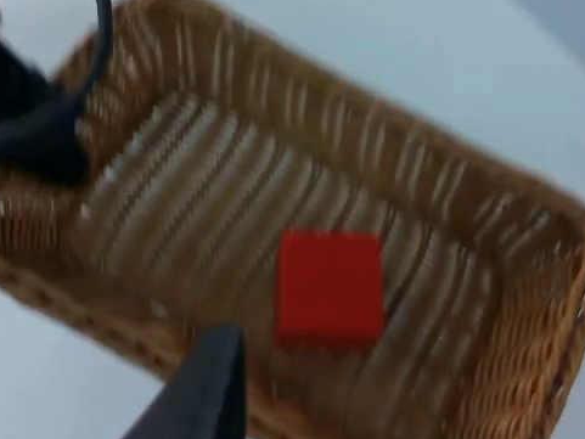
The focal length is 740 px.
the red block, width I'd put it at 6.7 cm.
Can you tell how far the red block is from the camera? Approximately 47.2 cm.
